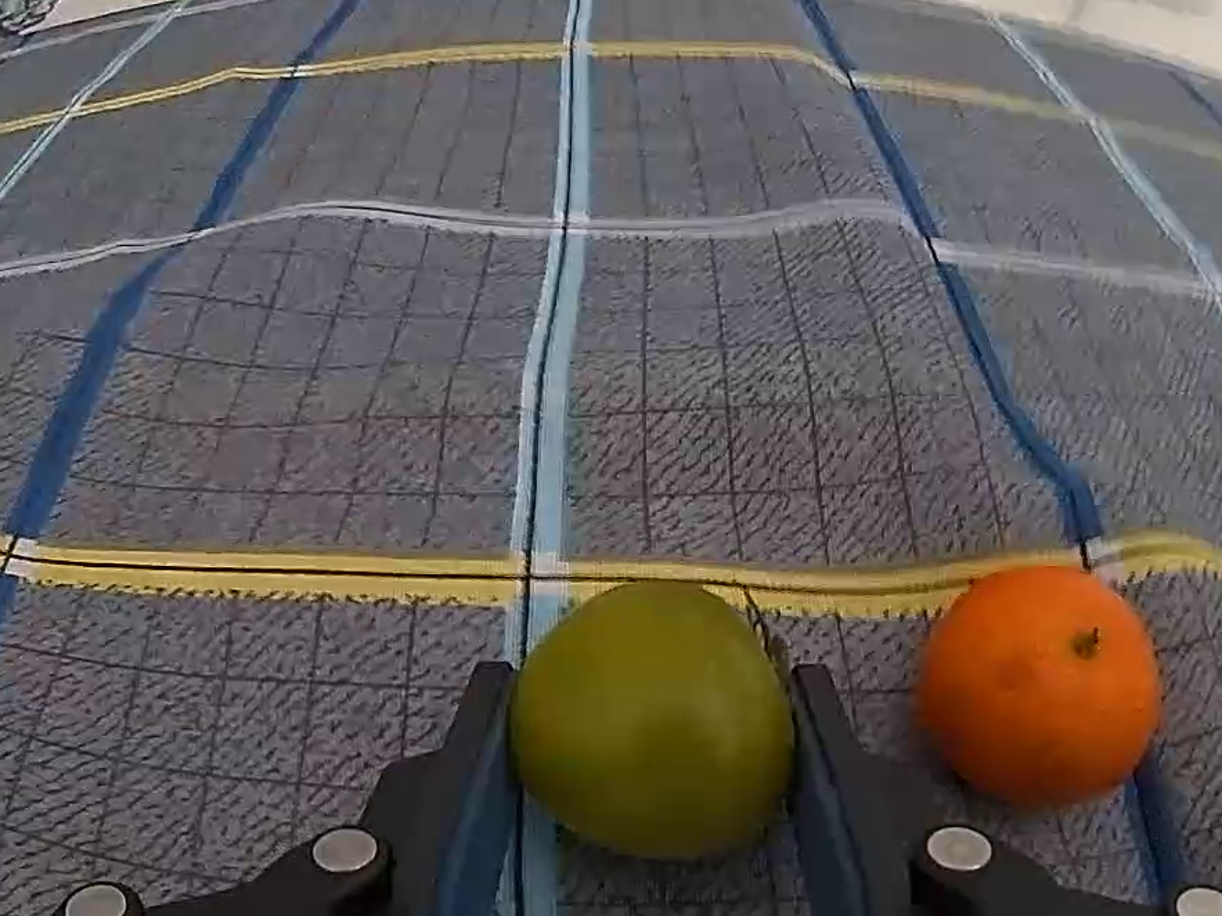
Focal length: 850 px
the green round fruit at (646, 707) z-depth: 10 cm.
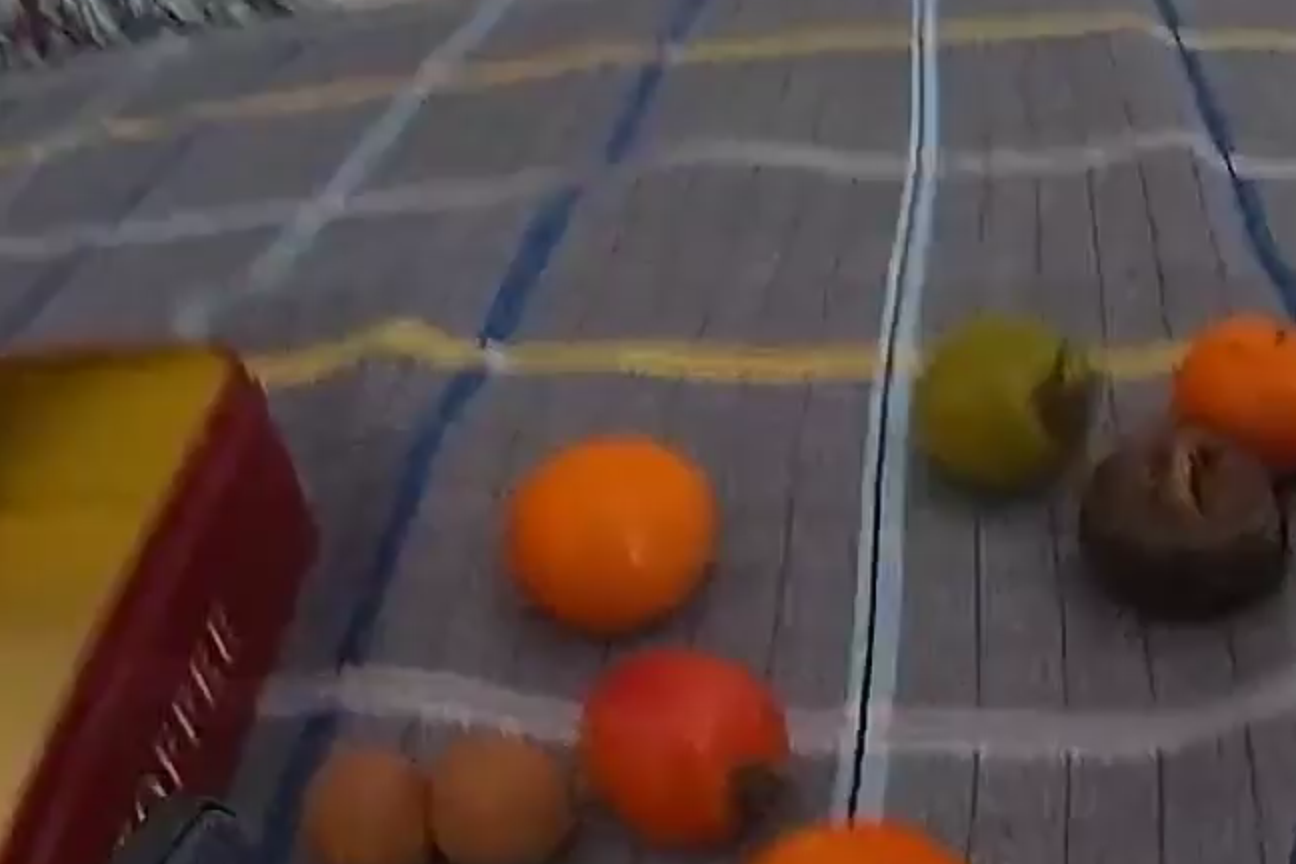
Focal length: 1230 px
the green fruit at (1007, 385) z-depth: 29 cm.
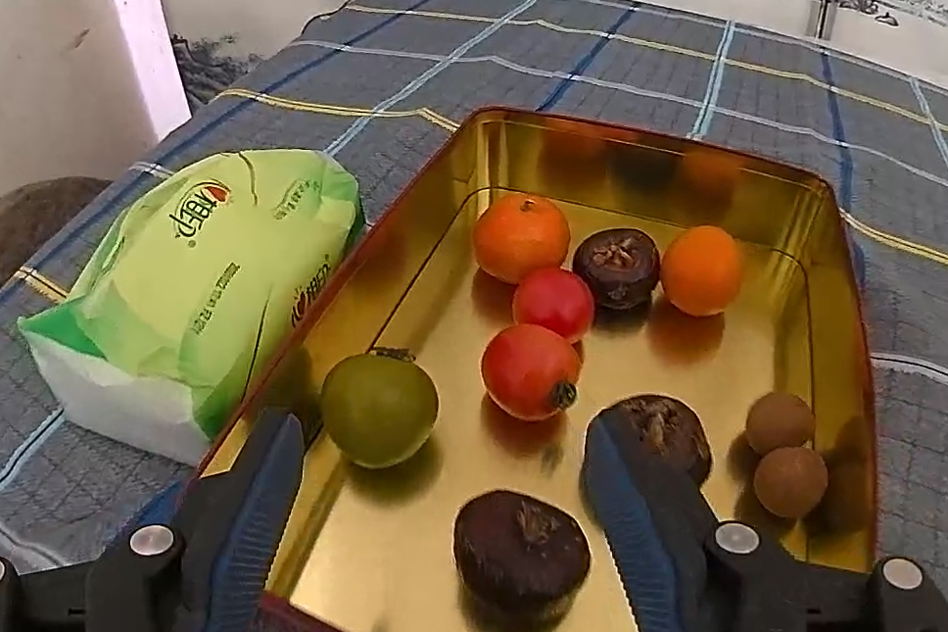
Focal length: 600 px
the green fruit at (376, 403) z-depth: 18 cm.
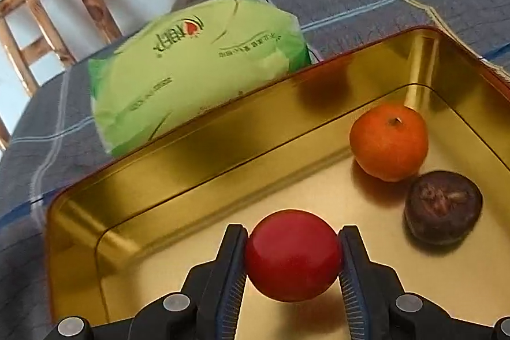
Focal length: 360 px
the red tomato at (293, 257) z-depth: 10 cm.
